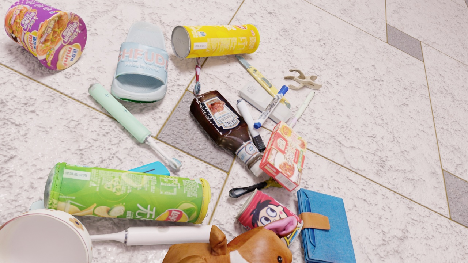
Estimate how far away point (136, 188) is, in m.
0.448
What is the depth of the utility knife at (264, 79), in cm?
80.5
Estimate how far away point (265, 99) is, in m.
0.741
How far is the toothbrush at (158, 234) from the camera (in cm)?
48.9
